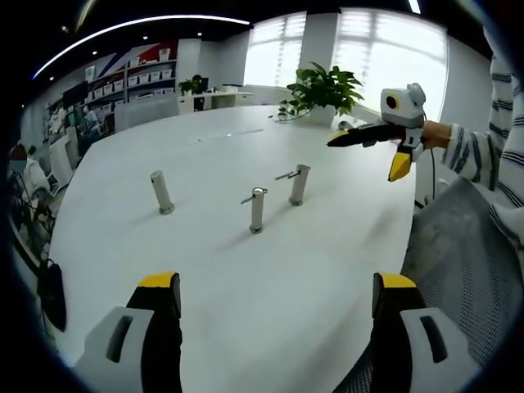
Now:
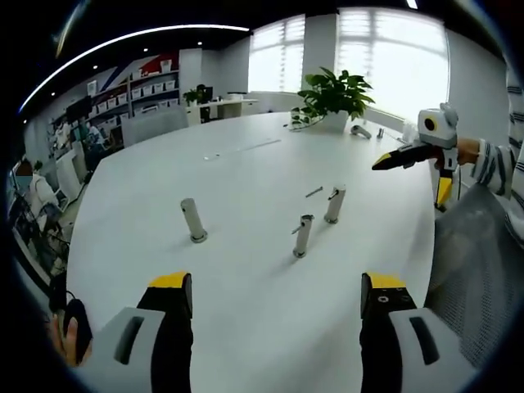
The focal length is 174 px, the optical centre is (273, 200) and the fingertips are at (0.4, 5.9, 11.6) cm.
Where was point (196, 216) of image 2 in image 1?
[164, 189]
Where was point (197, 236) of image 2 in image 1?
[165, 208]
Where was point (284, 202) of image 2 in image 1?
[252, 183]
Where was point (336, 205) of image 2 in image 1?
[299, 187]
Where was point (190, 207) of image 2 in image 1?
[159, 179]
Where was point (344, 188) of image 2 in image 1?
[307, 169]
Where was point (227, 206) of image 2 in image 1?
[197, 184]
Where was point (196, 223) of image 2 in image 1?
[164, 196]
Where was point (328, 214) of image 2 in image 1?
[293, 197]
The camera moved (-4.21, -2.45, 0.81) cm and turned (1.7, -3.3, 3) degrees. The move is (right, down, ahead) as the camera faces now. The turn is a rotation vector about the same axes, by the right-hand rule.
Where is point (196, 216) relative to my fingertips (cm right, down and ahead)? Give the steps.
Same point in image 1: (164, 189)
Lens distortion: too large to triangulate
Depth: about 21.4 cm
Right of the camera: about -10.2 cm
Down from the camera: about 2.1 cm
Offset = (right, down, depth) - fingertips = (-10.2, 2.1, 21.4) - (0.4, 5.9, 11.6) = (-10.6, -3.8, 9.8) cm
Between the fingers? no
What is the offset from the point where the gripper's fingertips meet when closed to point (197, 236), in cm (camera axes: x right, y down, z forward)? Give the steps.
Same point in image 1: (165, 208)
Lens distortion: too large to triangulate
Depth: about 22.9 cm
Right of the camera: about -10.8 cm
Down from the camera: about 5.2 cm
Offset = (right, down, depth) - fingertips = (-10.8, 5.2, 22.9) - (0.4, 5.9, 11.6) = (-11.2, -0.7, 11.3) cm
Between the fingers? no
